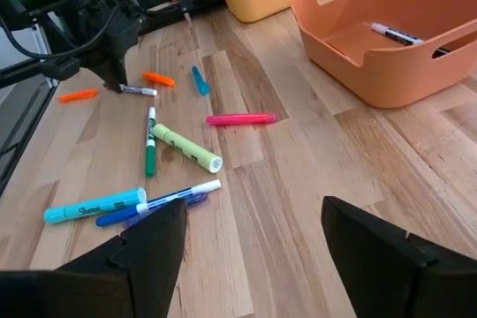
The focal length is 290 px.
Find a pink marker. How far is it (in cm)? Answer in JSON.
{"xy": [234, 118], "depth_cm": 35.2}
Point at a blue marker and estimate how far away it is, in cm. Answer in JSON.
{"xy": [117, 216], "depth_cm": 29.8}
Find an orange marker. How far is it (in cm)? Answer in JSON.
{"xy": [155, 78], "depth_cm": 48.7}
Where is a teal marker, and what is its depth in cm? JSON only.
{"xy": [151, 119], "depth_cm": 40.1}
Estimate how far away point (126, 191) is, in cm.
33.2
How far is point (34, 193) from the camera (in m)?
0.38
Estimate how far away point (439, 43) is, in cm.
23.5
